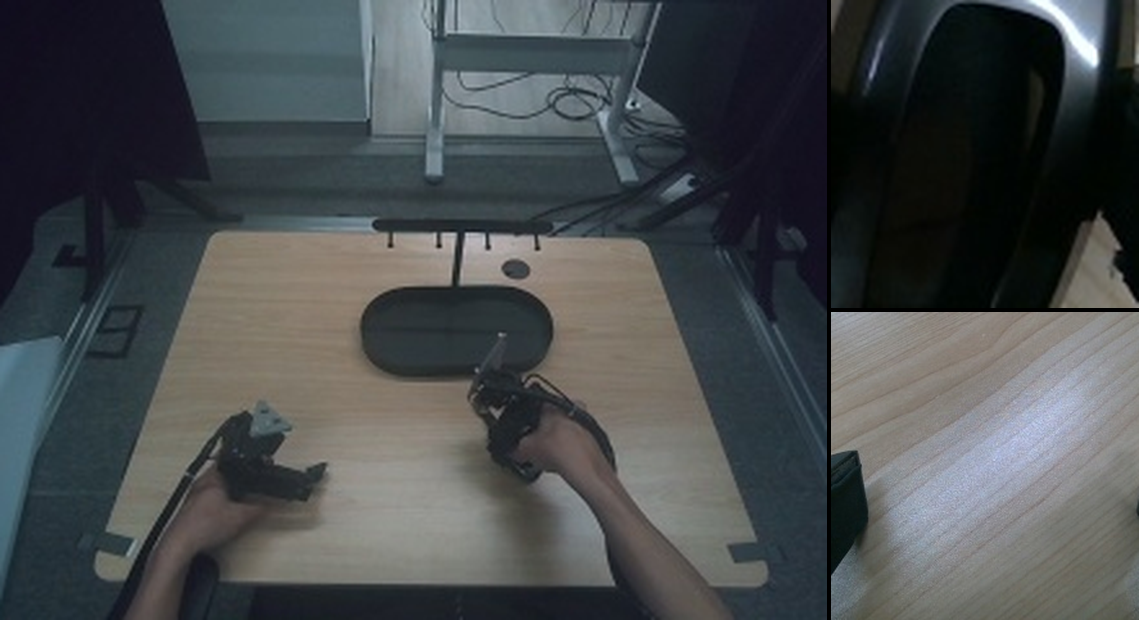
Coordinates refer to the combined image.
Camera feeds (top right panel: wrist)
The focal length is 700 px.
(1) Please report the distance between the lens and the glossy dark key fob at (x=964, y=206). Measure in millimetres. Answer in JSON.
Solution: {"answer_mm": 84}
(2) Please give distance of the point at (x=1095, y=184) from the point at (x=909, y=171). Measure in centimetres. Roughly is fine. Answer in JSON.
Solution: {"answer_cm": 2}
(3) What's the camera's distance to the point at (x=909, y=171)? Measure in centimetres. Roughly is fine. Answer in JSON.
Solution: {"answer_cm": 8}
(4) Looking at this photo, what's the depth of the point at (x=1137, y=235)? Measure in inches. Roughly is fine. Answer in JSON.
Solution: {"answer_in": 3}
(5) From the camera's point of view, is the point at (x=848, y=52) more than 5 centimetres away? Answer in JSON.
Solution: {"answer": true}
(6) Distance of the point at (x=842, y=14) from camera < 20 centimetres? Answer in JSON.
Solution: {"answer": true}
